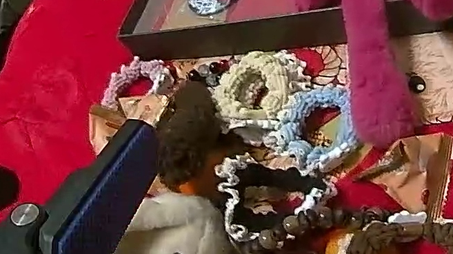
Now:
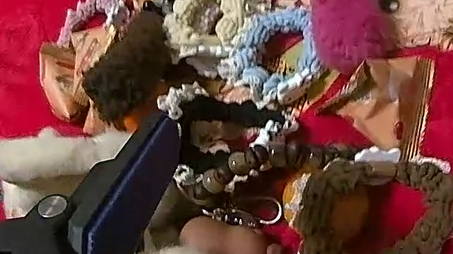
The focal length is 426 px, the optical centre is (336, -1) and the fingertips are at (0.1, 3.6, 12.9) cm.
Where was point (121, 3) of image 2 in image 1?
[166, 71]
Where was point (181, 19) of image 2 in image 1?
[229, 93]
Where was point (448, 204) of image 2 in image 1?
out of view
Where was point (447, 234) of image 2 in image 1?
out of view
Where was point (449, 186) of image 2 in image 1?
out of view
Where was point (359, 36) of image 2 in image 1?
[393, 117]
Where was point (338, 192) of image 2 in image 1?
[376, 249]
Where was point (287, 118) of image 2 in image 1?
[328, 184]
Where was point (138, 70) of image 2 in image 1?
[197, 143]
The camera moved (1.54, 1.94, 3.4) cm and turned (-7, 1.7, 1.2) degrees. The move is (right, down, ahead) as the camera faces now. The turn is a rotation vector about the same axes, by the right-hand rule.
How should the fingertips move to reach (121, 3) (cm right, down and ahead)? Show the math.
Same point in image 1: (166, 71)
Lens distortion: too large to triangulate
Estimated depth ≈ 30.1 cm
Right of the camera ≈ -16.8 cm
Down from the camera ≈ 0.3 cm
From the fingertips = (right, down, depth) - fingertips = (-16.8, 0.3, 30.1) - (0.1, 3.6, 12.9) = (-16.9, -3.3, 17.2) cm
Is that point where the fingertips would close? no
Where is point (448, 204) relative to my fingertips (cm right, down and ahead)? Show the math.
Same point in image 1: out of view, so can't triangulate
Estimated depth ≈ 16.6 cm
Right of the camera ≈ 4.9 cm
Down from the camera ≈ 9.0 cm
From the fingertips = (right, down, depth) - fingertips = (4.9, 9.0, 16.6) - (0.1, 3.6, 12.9) = (4.8, 5.4, 3.7) cm
Is that point where the fingertips would close? no
